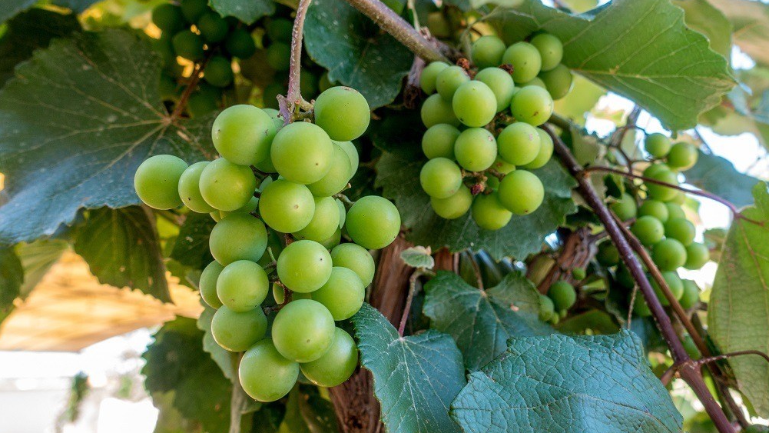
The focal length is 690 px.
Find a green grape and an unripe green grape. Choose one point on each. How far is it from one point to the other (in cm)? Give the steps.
Green grape: pixel (266, 372), depth ≈ 18.8 cm
Unripe green grape: pixel (303, 331), depth ≈ 18.0 cm
Offset across the image ≈ 1.7 cm
Depth offset = 18.8 - 18.0 = 0.8 cm
Straight-line distance = √(offset across the image² + depth offset²) = √(1.7² + 0.8²) = 1.9 cm
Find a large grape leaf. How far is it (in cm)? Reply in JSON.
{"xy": [633, 52], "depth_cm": 27.7}
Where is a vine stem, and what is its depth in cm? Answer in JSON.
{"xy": [652, 302], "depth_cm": 26.9}
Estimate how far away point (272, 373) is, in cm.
18.8
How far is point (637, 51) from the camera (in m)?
0.276
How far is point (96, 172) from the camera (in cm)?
27.9
